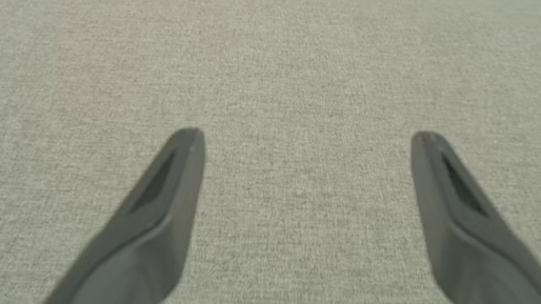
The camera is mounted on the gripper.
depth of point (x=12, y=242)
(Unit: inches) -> 8.2 inches
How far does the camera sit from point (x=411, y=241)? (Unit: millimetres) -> 218 millimetres
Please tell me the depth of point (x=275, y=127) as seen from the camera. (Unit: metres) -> 0.265 metres
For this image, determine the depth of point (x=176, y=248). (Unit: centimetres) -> 8.6 centimetres
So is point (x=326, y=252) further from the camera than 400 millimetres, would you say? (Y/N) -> N
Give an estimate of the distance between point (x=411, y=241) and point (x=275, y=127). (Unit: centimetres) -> 9.0 centimetres
